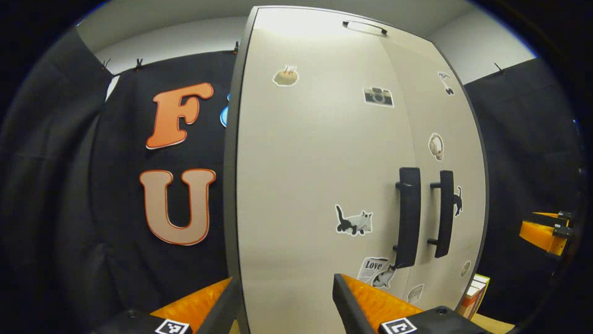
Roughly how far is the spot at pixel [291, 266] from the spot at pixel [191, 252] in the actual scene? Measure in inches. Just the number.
23.7
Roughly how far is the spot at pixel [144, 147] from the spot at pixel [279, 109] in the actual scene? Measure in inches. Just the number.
27.4
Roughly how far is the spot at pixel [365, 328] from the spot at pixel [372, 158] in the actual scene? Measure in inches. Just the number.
9.3
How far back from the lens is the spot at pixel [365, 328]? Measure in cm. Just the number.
6.1
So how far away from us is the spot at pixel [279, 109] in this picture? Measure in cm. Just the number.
25.7
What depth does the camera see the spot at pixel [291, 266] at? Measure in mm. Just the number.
221
